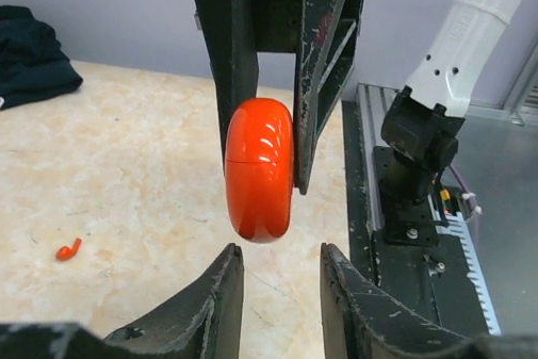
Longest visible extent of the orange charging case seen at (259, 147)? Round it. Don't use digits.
Five centimetres

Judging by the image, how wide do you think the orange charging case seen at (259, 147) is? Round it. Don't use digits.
Two centimetres

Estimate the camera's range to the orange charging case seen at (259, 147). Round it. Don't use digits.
Twelve centimetres

